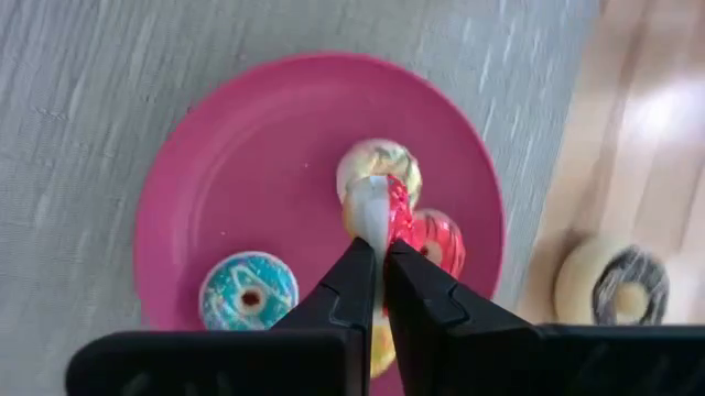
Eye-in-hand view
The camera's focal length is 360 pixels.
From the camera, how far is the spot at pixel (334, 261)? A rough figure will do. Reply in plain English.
Its depth is about 210 mm.
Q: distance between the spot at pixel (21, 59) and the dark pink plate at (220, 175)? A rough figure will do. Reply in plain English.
Close to 104 mm.
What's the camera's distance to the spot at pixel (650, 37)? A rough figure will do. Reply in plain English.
The spot at pixel (650, 37) sits about 275 mm away.
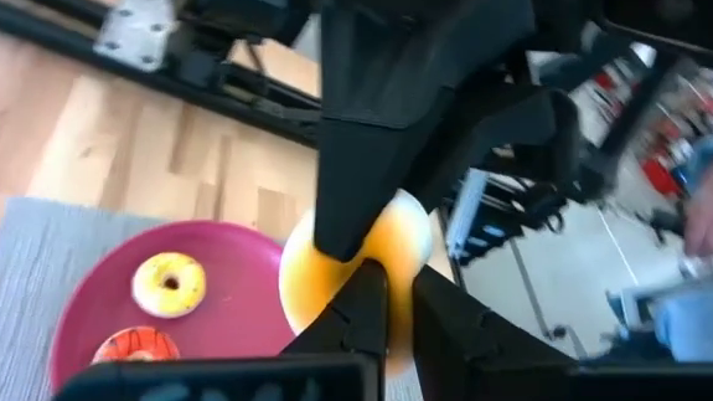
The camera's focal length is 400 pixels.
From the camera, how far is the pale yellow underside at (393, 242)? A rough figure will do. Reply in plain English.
Its depth is about 96 mm.
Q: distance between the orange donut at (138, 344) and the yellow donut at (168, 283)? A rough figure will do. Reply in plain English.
Close to 48 mm.
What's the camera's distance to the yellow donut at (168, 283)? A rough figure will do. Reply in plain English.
The yellow donut at (168, 283) sits about 290 mm away.
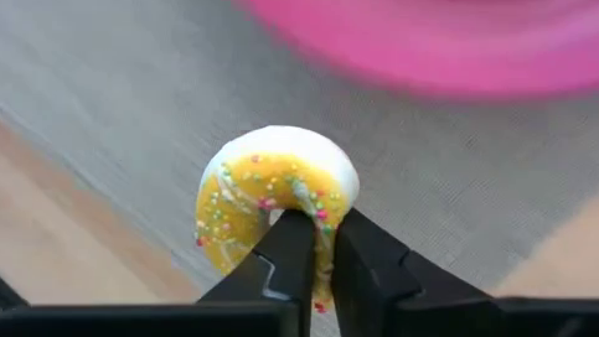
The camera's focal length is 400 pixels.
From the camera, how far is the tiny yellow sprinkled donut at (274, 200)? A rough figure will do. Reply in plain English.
Its depth is about 94 mm.
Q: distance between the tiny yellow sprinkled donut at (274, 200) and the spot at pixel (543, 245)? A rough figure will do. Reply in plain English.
Close to 107 mm.
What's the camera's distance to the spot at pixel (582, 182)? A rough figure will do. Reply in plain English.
The spot at pixel (582, 182) sits about 135 mm away.
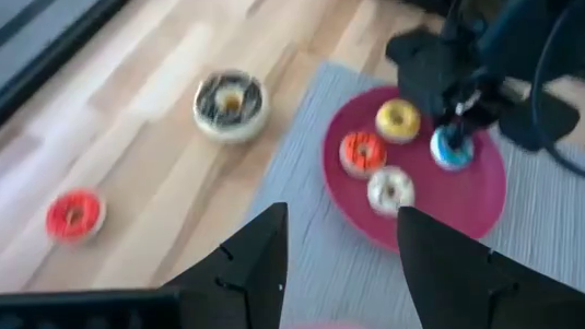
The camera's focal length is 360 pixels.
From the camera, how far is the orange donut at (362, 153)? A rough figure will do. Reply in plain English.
Its depth is about 373 mm.
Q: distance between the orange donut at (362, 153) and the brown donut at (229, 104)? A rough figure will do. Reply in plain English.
Close to 153 mm.
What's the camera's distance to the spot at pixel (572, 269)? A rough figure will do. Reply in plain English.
The spot at pixel (572, 269) sits about 348 mm away.
